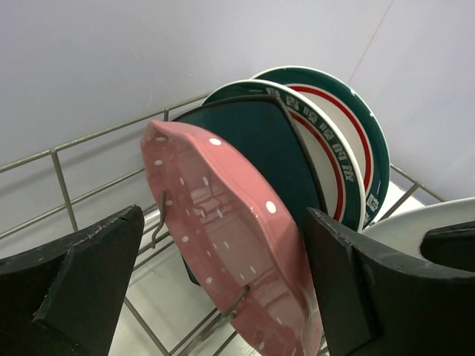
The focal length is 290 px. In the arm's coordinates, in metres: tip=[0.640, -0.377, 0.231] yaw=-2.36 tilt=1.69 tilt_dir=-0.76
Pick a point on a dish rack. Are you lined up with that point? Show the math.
Dish rack: pixel (203, 329)
Spot straight below the gripper: (221, 213)
Offset right in the image ~ 0.018 m, after correcting for the viewing angle (in raw pixels, the point is left of the landing spot)
Offset up in the image ~ 0.012 m, after correcting for the viewing angle (in raw pixels, the point is below the landing spot)
Image right, in the arm's axes = (cos(yaw), sin(yaw)) = (cos(-2.36), sin(-2.36)) = (-0.710, -0.704)
Image up, in the arm's axes = (-sin(yaw), cos(yaw)) = (0.704, -0.710)
Move = offset right * image right + offset up * image up = 0.018 * (-0.710, -0.704) + 0.012 * (0.704, -0.710) = (-0.004, -0.021) m
Target = tip + move = (0.640, -0.377) + (-0.004, -0.021) = (0.636, -0.398) m
Length of the move = sqrt((-0.004)**2 + (-0.021)**2) = 0.021 m
Lined up (within 0.02 m)? 0.021 >= 0.02, so no
